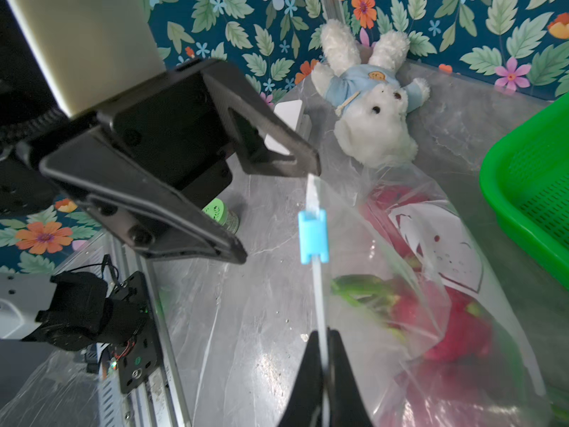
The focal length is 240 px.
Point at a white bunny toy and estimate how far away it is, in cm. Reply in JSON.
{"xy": [365, 92], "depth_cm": 39.5}
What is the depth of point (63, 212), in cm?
56.7
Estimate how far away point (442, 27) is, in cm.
45.9
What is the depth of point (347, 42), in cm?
46.8
